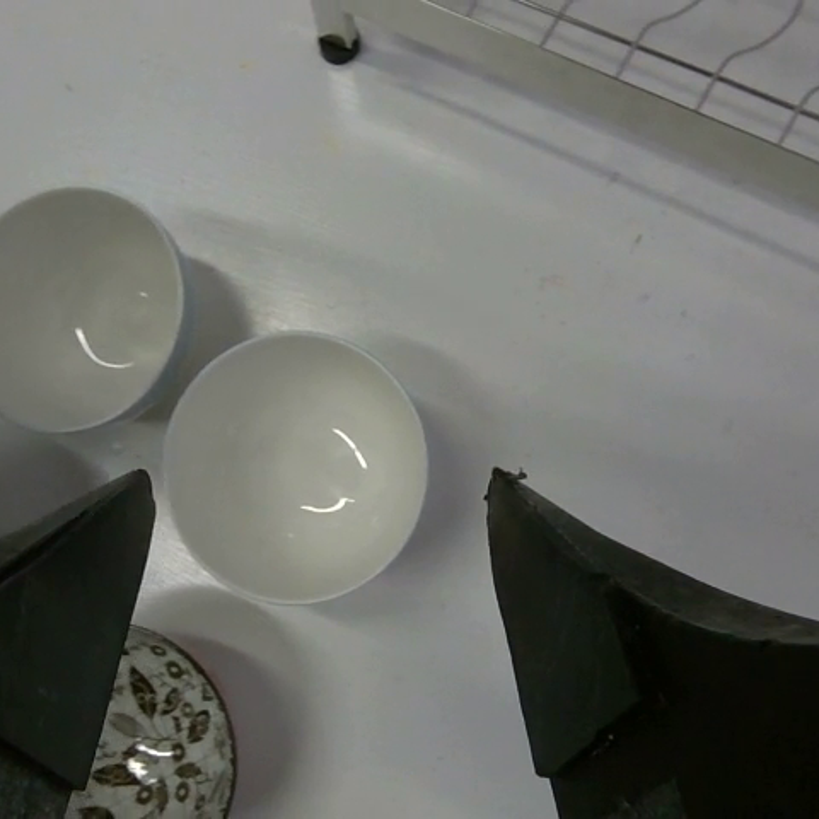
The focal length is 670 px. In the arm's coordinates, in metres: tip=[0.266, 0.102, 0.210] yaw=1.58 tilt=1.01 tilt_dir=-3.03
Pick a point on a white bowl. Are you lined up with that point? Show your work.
White bowl: pixel (296, 444)
Where the gripper would land if lowered vertically: (390, 490)
Error right in the image: about -0.051 m
Error up in the image: about 0.023 m
Image right, in the arm's axes = (cos(yaw), sin(yaw)) = (cos(1.58), sin(1.58)) = (-0.009, 1.000)
Image up, in the arm's axes = (-sin(yaw), cos(yaw)) = (-1.000, -0.009)
Move = error right * image right + error up * image up = -0.051 * (-0.009, 1.000) + 0.023 * (-1.000, -0.009) = (-0.023, -0.051) m
Goal = tip + move = (0.266, 0.102) + (-0.023, -0.051) = (0.243, 0.051) m
Length of the move = sqrt((-0.023)^2 + (-0.051)^2) = 0.056 m
Lined up (within 0.02 m)? 0.056 >= 0.02, so no
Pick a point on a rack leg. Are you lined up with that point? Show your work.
Rack leg: pixel (340, 43)
Where the gripper would land if lowered vertically: (390, 490)
Error right in the image: about -0.029 m
Error up in the image: about 0.243 m
Image right, in the arm's axes = (cos(yaw), sin(yaw)) = (cos(1.58), sin(1.58)) = (-0.009, 1.000)
Image up, in the arm's axes = (-sin(yaw), cos(yaw)) = (-1.000, -0.009)
Move = error right * image right + error up * image up = -0.029 * (-0.009, 1.000) + 0.243 * (-1.000, -0.009) = (-0.243, -0.031) m
Goal = tip + move = (0.266, 0.102) + (-0.243, -0.031) = (0.023, 0.071) m
Length of the move = sqrt((-0.243)^2 + (-0.031)^2) = 0.245 m
Lined up (within 0.02 m)? 0.245 >= 0.02, so no
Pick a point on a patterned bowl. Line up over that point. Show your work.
Patterned bowl: pixel (166, 751)
Where the gripper would land if lowered vertically: (390, 490)
Error right in the image: about -0.118 m
Error up in the image: about -0.132 m
Image right, in the arm's axes = (cos(yaw), sin(yaw)) = (cos(1.58), sin(1.58)) = (-0.009, 1.000)
Image up, in the arm's axes = (-sin(yaw), cos(yaw)) = (-1.000, -0.009)
Move = error right * image right + error up * image up = -0.118 * (-0.009, 1.000) + (-0.132) * (-1.000, -0.009) = (0.133, -0.117) m
Goal = tip + move = (0.266, 0.102) + (0.133, -0.117) = (0.399, -0.015) m
Length of the move = sqrt(0.133^2 + (-0.117)^2) = 0.177 m
Lined up already (within 0.02 m)? 0.177 >= 0.02, so no
